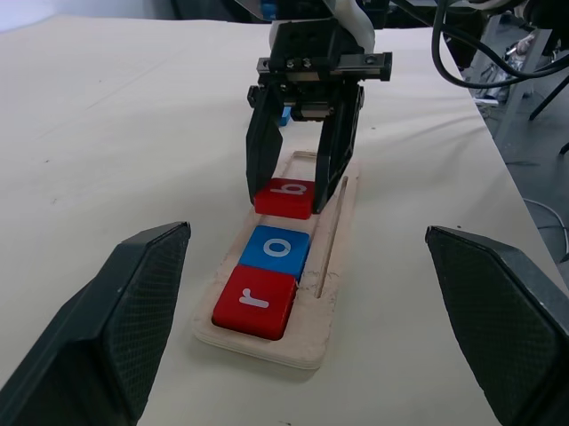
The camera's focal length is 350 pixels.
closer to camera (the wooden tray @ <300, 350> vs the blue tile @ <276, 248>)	the wooden tray
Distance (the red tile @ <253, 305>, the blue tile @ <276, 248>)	3.6 cm
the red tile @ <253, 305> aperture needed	3.3 cm
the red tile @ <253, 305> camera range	16.4 cm
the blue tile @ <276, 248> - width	3.2 cm
